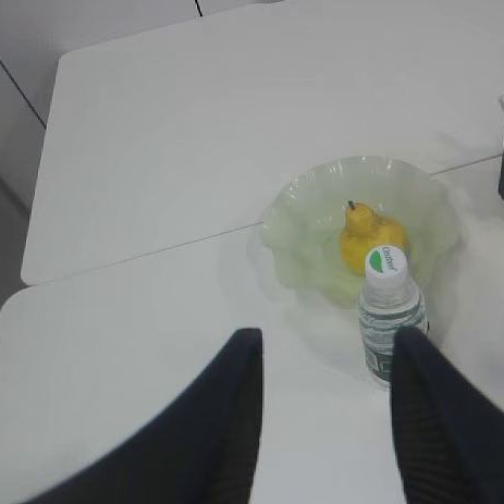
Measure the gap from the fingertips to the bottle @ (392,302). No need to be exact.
About 30 cm
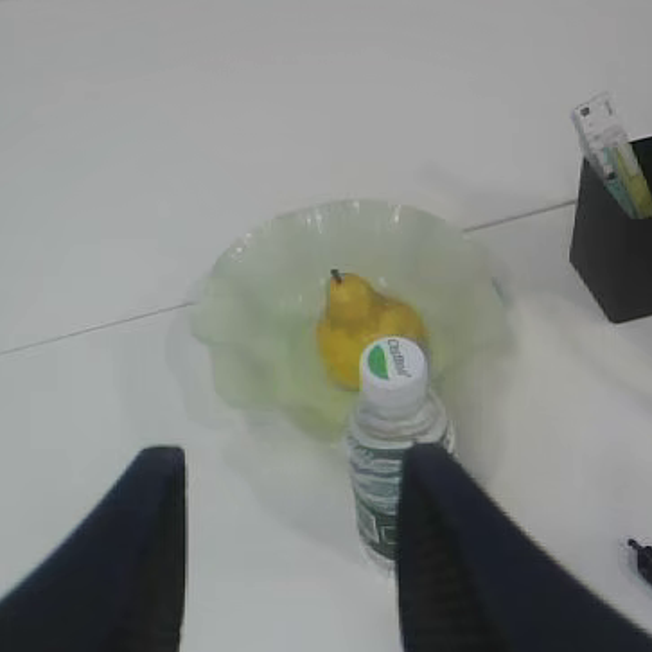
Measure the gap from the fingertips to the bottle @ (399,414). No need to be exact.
About 31 cm
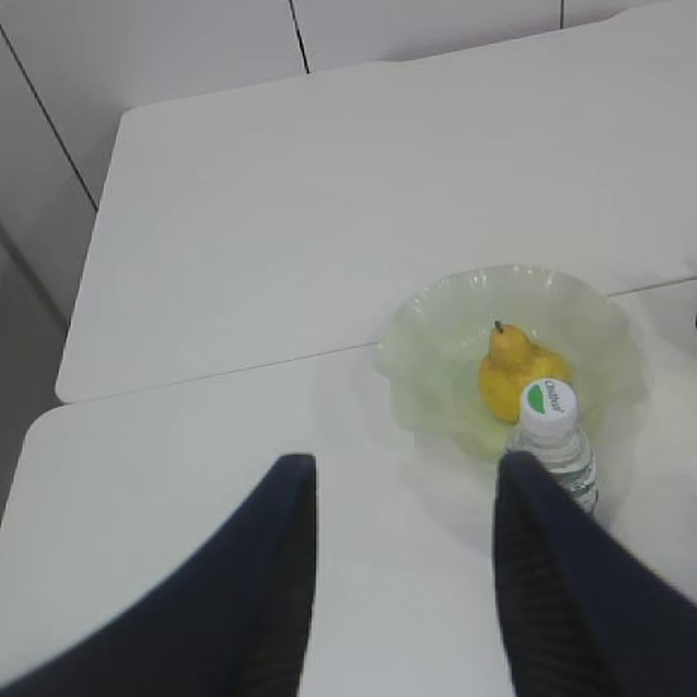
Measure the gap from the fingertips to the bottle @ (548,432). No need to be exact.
About 31 cm
